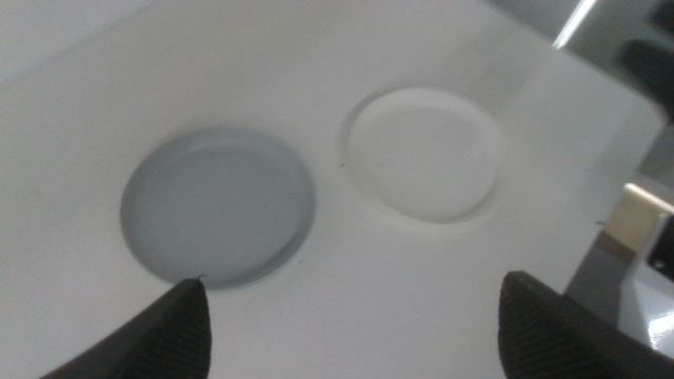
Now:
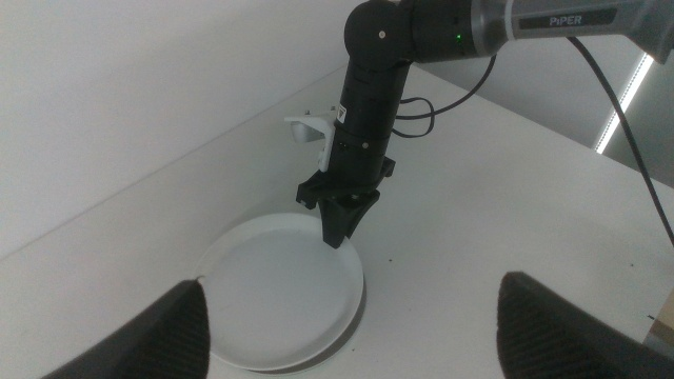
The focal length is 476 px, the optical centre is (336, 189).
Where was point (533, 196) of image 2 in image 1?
[492, 99]
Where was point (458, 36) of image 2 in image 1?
moved
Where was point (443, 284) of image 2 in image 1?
[397, 192]
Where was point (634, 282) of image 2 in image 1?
[585, 192]
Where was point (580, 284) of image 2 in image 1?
[533, 193]
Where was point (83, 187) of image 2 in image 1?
out of view
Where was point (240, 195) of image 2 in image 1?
[167, 85]
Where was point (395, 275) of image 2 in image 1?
[346, 182]
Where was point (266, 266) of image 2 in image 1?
[202, 170]
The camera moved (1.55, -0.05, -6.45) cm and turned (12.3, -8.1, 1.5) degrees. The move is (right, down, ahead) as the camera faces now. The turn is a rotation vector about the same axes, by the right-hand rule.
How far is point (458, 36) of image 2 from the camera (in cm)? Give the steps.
Same point in image 1: it moved, so can't triangulate
Estimated depth ≈ 35.3 cm
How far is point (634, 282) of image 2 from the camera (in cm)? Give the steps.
Same point in image 1: (585, 192)
Lens distortion: small
With the camera's turn undone = (585, 192) rotated by (-12.3, 8.1, -1.5) degrees = (688, 293)
Disparity in x = 688 - 634 = 54 px
Pixels from centre = 688 - 336 = 352 px
Depth = (focal length * move right - pixels from centre * move ahead) / disparity = (476 * 1.55 - 352 * (-6.45)) / 54 = (737.8 - (-2270.4)) / 54 = 3008.2 / 54 = 55.7 cm
